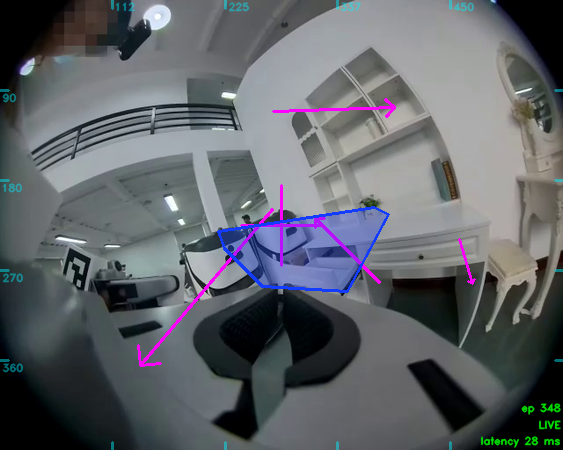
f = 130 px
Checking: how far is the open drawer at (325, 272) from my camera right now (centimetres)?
51
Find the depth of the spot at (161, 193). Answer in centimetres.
252
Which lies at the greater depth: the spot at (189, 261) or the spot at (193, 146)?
spot at (193, 146)
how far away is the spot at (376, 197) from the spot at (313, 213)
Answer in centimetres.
73
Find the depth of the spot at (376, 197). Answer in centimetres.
91
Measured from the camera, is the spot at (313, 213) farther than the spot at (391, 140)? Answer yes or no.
yes
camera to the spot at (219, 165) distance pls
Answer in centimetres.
246
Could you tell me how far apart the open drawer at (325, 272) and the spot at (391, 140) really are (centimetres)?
98
